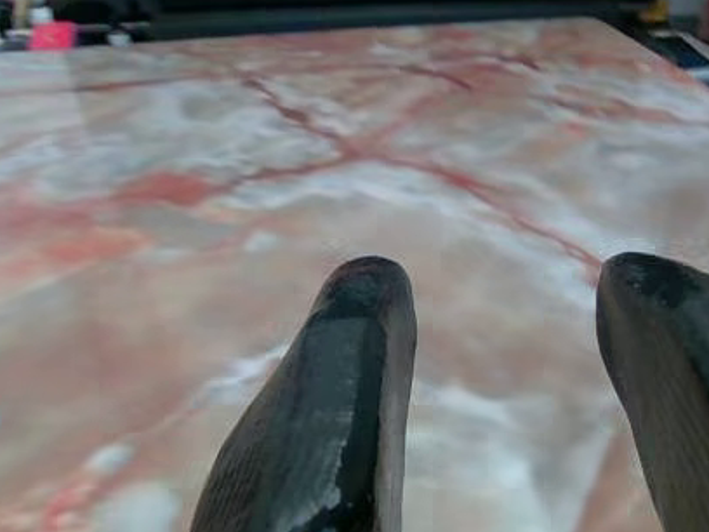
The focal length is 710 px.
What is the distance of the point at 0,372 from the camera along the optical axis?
30.3 cm

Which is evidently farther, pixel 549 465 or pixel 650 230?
pixel 650 230

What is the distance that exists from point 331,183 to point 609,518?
266mm

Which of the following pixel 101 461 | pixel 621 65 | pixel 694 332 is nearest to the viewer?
pixel 694 332

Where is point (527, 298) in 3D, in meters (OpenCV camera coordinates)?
(0.079, 0.015, 0.314)

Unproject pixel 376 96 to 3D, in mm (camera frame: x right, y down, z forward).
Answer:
(17, -137, 559)

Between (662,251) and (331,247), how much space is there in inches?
6.69

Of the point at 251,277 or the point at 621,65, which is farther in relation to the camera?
the point at 621,65

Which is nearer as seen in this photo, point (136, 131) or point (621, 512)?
point (621, 512)

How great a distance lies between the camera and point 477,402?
0.263 meters

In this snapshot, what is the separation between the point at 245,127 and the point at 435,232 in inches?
8.26

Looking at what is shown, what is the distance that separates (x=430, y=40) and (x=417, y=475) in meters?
0.567

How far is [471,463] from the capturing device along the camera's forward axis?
240 millimetres

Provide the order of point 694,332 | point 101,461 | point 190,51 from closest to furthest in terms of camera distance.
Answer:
point 694,332
point 101,461
point 190,51

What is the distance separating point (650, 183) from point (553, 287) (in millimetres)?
132

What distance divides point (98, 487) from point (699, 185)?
1.153 feet

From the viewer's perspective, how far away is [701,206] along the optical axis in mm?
376

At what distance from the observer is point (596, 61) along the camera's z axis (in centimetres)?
61.8

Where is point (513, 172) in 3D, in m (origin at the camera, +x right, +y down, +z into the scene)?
(0.099, -0.058, 0.426)

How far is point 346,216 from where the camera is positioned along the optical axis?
0.392 metres

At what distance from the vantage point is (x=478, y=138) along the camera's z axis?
18.70 inches

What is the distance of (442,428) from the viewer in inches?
10.00

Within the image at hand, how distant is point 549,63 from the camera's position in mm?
620
